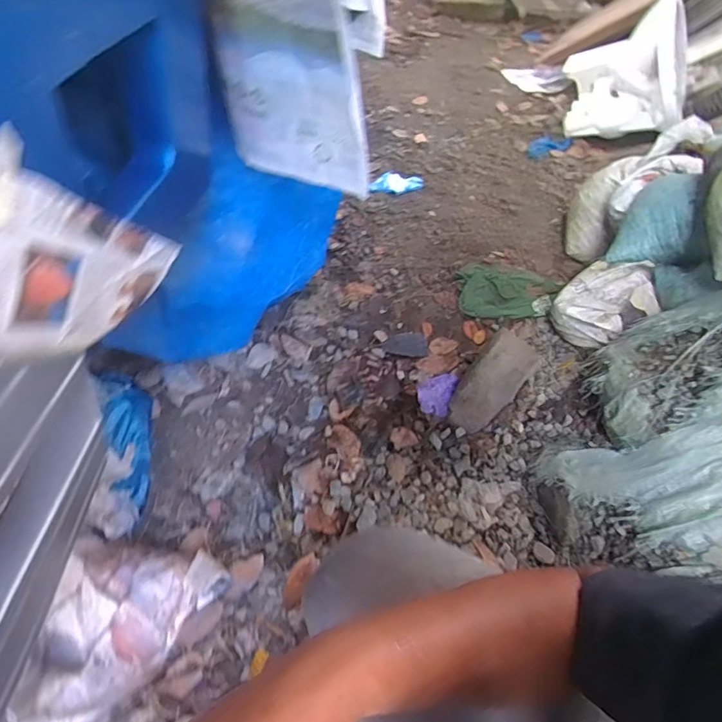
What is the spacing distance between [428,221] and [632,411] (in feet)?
3.005

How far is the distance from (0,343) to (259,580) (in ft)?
2.343

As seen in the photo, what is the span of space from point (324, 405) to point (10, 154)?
87.8cm

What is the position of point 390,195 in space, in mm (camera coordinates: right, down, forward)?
(102, -564, 1663)

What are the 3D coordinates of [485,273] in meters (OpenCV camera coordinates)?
(0.359, -0.253, 1.404)

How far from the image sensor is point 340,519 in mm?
962

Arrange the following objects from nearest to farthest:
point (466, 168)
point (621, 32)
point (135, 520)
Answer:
point (135, 520) → point (466, 168) → point (621, 32)

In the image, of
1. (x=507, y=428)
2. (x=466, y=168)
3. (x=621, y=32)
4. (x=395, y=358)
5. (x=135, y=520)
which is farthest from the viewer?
(x=621, y=32)

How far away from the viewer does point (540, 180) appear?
1.831m

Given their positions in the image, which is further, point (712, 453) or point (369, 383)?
point (369, 383)

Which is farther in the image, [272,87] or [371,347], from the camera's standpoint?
[371,347]

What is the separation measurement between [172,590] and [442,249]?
113.5 centimetres

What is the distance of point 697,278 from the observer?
1.060 metres

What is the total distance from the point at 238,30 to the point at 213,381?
775 millimetres

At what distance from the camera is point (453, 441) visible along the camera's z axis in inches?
41.43

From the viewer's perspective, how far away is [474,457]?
3.387 feet

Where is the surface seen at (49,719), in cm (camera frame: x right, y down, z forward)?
(-45.7, 52.6, 71.4)

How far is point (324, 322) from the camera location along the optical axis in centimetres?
125.1

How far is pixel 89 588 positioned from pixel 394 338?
32.17 inches

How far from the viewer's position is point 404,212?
160.9 cm

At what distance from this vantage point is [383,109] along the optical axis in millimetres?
2096

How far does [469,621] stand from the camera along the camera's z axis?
0.334 meters

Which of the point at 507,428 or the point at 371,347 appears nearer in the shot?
the point at 507,428
